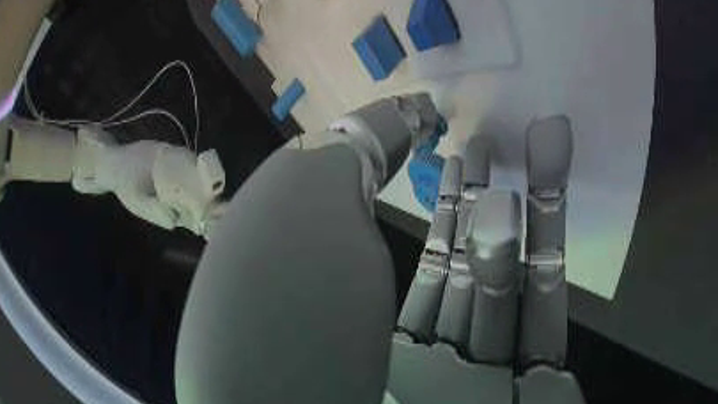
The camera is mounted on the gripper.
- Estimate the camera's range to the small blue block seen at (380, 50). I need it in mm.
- 109 mm
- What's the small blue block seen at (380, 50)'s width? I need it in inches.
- 0.8 in
